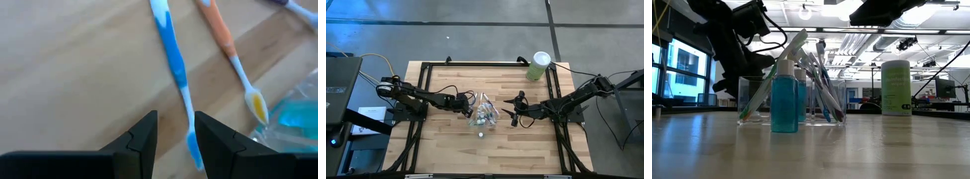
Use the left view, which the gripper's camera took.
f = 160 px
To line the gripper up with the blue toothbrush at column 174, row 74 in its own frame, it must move 2 centimeters up.
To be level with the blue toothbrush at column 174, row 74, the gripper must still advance 3 centimeters.
